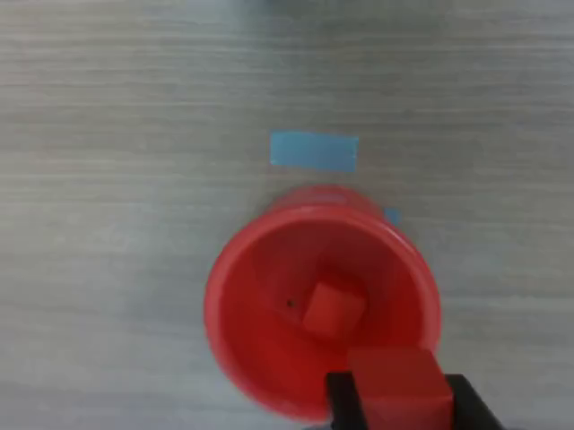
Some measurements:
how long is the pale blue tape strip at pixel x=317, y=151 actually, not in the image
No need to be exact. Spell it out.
Four centimetres
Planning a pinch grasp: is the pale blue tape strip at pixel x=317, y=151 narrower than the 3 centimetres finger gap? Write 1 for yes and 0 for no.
1
